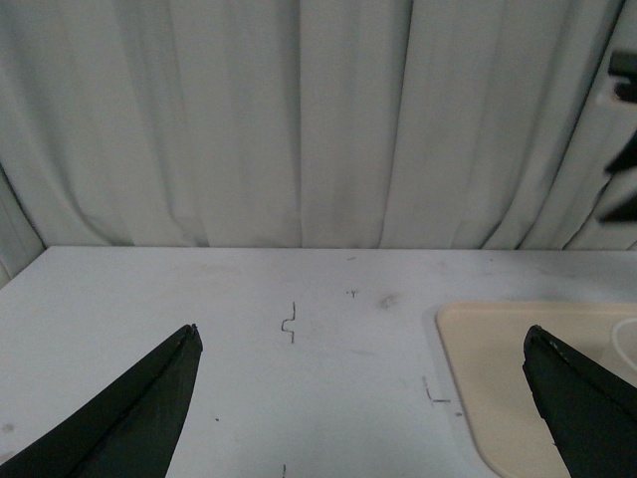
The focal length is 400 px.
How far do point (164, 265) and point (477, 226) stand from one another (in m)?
0.47

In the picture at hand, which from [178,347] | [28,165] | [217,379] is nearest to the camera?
[178,347]

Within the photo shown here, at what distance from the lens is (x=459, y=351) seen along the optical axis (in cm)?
44.1

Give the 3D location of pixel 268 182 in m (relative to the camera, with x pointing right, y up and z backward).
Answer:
(-0.068, 0.085, -0.546)

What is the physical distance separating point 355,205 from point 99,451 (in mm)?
518

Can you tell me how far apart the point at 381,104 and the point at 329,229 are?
197mm

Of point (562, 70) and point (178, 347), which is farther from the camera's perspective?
point (562, 70)

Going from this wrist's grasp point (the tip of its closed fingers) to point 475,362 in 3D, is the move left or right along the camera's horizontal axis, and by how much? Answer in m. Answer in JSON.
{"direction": "right", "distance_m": 0.160}

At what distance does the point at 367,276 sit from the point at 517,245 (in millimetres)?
251

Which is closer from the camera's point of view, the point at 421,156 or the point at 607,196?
the point at 421,156

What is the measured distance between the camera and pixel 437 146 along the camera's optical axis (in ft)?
1.66

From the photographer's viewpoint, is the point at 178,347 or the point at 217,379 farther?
the point at 217,379

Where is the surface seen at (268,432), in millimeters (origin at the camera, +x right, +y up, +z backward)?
(-45, -169, -357)

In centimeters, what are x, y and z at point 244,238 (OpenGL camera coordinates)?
(-11.3, 1.0, -60.9)

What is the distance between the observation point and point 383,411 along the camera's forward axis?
14.80 inches

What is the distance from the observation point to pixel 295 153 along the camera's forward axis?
0.52m

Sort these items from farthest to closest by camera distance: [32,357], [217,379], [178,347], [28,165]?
[28,165]
[32,357]
[217,379]
[178,347]

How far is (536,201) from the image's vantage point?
56.1 centimetres

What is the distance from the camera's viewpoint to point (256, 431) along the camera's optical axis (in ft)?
1.17

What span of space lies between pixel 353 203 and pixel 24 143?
0.44 m

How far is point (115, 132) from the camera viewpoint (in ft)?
1.64

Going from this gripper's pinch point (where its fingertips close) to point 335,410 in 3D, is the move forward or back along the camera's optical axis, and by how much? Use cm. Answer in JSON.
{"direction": "forward", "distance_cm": 27.5}

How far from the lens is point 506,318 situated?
48.8 cm

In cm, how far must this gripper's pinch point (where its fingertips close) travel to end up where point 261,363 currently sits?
35.0

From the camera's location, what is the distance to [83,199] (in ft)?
1.90

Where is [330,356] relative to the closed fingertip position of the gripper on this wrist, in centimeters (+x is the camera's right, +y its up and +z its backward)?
(0.5, -10.1, -33.5)

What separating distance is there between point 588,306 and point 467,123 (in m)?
0.28
